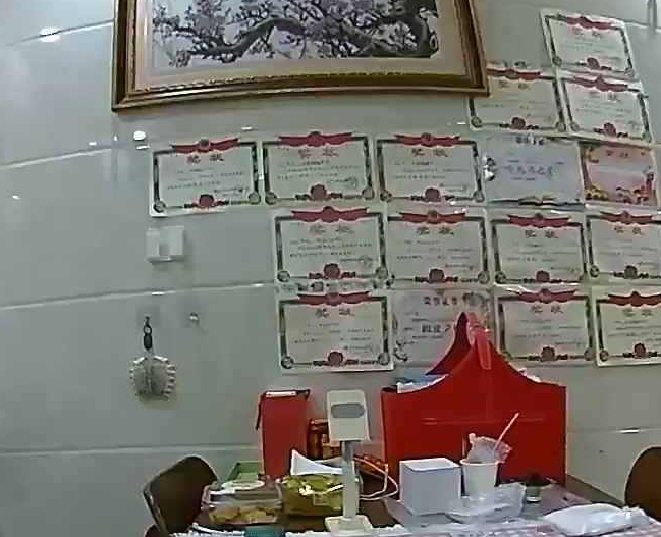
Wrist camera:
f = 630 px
Question: Please compute the straight-line distance between the spot at pixel (241, 79) and the spot at pixel (366, 151).
Options: 0.4 m | 0.2 m
Answer: 0.4 m

Question: From this vantage point, how far off is the spot at pixel (72, 229)?
Options: 0.8 m | 1.5 m | 0.4 m
Answer: 1.5 m

Question: Give the depth of the spot at pixel (226, 25) relative to the camera.
Options: 0.8 m | 0.2 m | 1.6 m | 0.4 m
Answer: 1.6 m

Question: Estimate depth: the spot at pixel (241, 79).
Options: 3.2 m | 1.6 m
Answer: 1.6 m

Question: what is distance of the spot at pixel (527, 142) to the camera
Options: 0.8 m | 1.6 m | 3.2 m
Answer: 1.6 m

Question: Find the distance between the spot at pixel (226, 25) and the spot at pixel (527, 142).
Options: 1.7 m | 0.8 m
Answer: 0.8 m

Question: How far is the spot at pixel (366, 151) from where the picture was taken?
Options: 2.2 m | 1.6 m
Answer: 1.6 m

